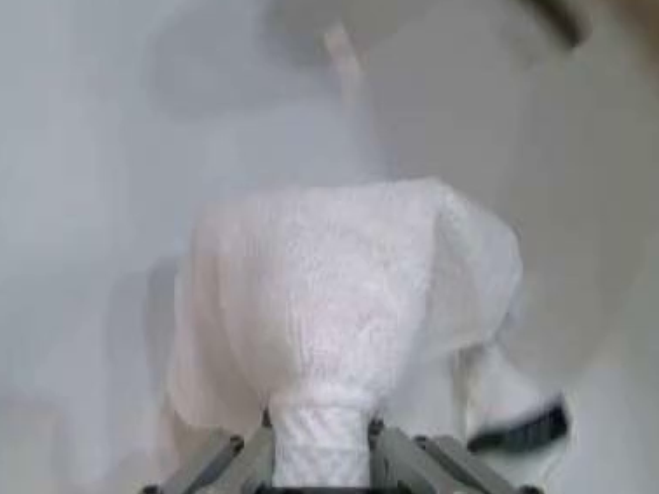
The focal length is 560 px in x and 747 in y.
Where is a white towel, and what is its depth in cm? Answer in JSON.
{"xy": [314, 290], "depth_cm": 18.2}
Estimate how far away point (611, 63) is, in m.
0.244
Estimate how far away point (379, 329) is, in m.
0.179
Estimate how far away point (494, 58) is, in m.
0.286
